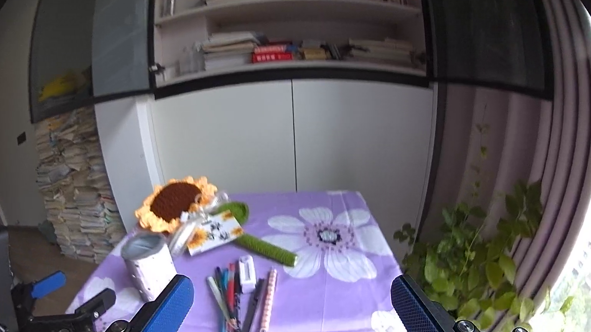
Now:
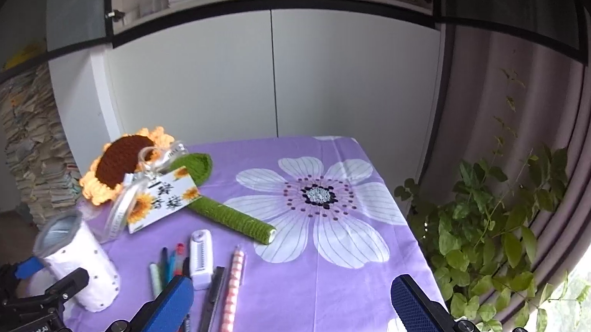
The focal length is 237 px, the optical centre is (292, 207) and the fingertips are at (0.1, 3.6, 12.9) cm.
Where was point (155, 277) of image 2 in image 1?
[214, 285]
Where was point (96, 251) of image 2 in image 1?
[171, 263]
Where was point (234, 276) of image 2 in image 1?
[271, 283]
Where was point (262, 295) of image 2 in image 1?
[289, 296]
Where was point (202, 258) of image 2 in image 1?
[248, 273]
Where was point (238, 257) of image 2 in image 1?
[273, 273]
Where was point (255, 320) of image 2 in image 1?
[284, 311]
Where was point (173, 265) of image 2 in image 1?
[227, 277]
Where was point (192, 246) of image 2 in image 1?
[240, 265]
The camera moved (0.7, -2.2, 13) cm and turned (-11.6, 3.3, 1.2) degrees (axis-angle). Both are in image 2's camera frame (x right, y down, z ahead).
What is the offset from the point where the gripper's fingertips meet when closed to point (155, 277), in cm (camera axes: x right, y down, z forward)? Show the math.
In image 1: (214, 285)
Lens distortion: too large to triangulate
Estimated depth ≈ 21.4 cm
Right of the camera ≈ -14.6 cm
Down from the camera ≈ 7.5 cm
From the fingertips = (right, down, depth) − fingertips = (-14.6, 7.5, 21.4) − (0.1, 3.6, 12.9) = (-14.7, 3.9, 8.5) cm
Between the fingers? no
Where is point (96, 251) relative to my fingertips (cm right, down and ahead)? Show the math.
In image 1: (171, 263)
Lens distortion: too large to triangulate
Estimated depth ≈ 17.6 cm
Right of the camera ≈ -20.0 cm
Down from the camera ≈ 4.5 cm
From the fingertips = (right, down, depth) − fingertips = (-20.0, 4.5, 17.6) − (0.1, 3.6, 12.9) = (-20.1, 0.9, 4.7) cm
Between the fingers? no
